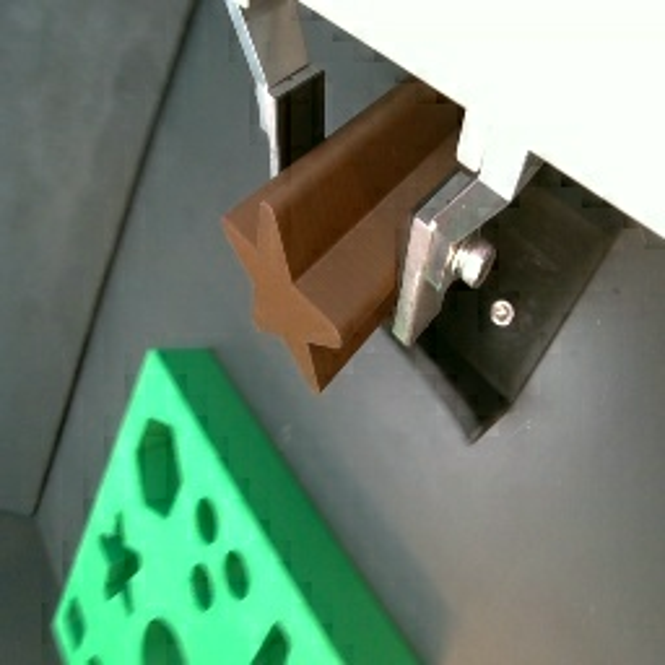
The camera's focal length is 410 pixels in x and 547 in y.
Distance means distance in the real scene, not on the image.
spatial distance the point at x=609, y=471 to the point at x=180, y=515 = 238 mm.
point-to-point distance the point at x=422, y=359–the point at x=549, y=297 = 71 mm.
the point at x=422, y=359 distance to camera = 167 mm.
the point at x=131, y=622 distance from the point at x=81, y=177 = 279 mm.
